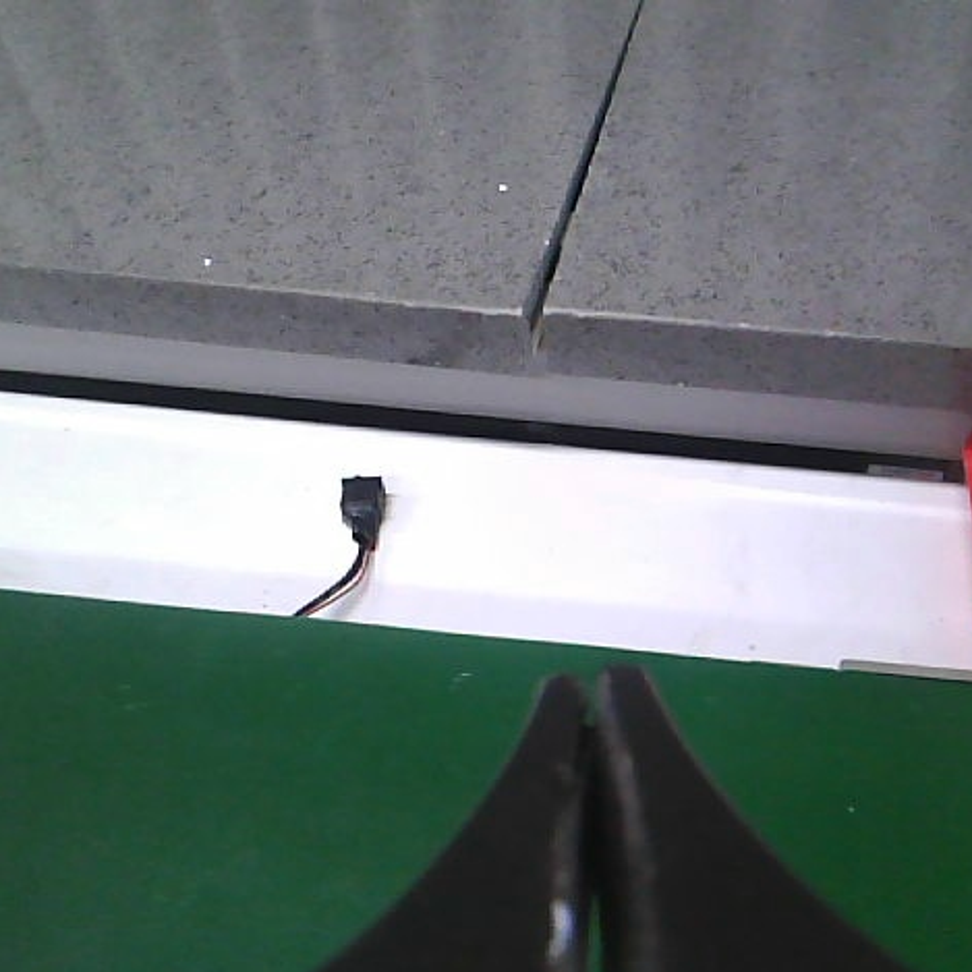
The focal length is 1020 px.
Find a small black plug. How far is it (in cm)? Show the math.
Pixel: (361, 492)
Edge pixels: (362, 477), (362, 544)
Size in pixels = 544 − 477 = 67 px
True size ≈ 3.6 cm
Distance from the camera = focal length × true size ÷ size in pixels = 1020 × 3.6 ÷ 67 = 54.8 cm
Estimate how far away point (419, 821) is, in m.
0.337
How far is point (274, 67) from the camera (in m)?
0.670
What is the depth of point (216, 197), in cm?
55.8
